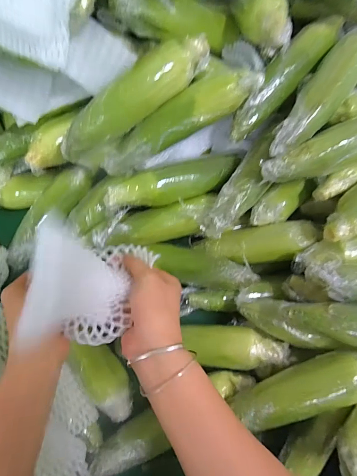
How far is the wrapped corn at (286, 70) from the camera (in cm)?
43.2
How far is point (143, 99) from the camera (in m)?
0.37
